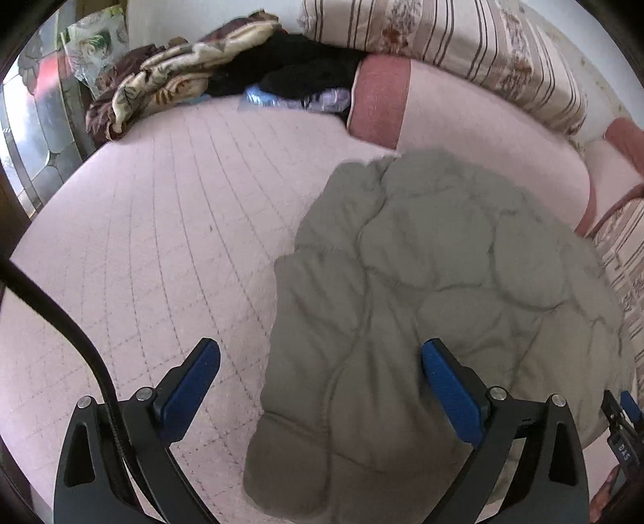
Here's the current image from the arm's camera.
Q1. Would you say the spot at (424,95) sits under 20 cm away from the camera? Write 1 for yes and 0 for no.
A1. 0

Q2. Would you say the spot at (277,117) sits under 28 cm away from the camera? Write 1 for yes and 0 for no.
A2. 0

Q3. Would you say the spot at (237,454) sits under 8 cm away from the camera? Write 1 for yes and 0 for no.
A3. 0

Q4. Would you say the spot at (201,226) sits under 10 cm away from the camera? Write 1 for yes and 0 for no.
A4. 0

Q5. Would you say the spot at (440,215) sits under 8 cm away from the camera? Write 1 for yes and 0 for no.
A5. 0

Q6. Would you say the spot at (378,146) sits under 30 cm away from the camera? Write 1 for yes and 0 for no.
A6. 0

